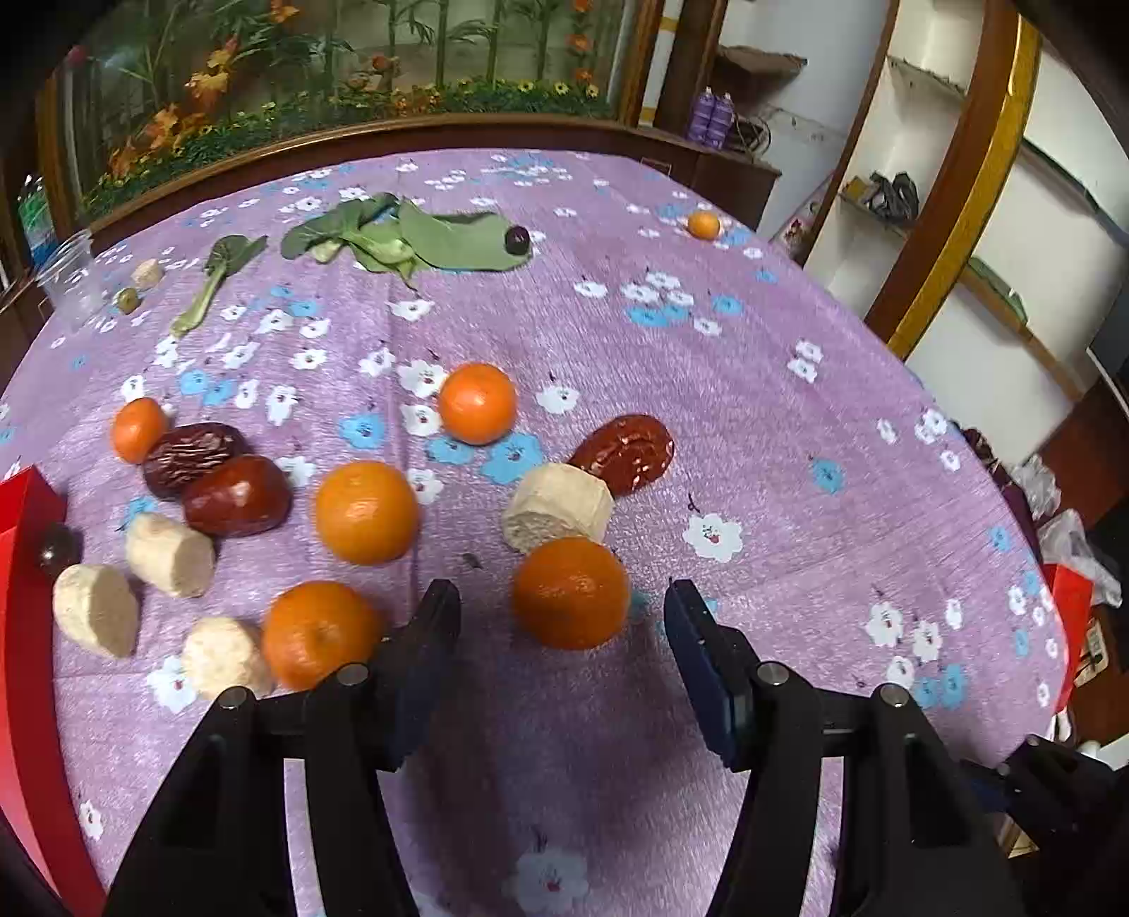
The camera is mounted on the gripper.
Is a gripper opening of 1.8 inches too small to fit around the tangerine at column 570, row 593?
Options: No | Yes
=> No
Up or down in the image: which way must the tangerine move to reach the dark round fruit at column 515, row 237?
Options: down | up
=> up
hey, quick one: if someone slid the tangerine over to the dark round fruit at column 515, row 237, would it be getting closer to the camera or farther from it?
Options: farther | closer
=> farther
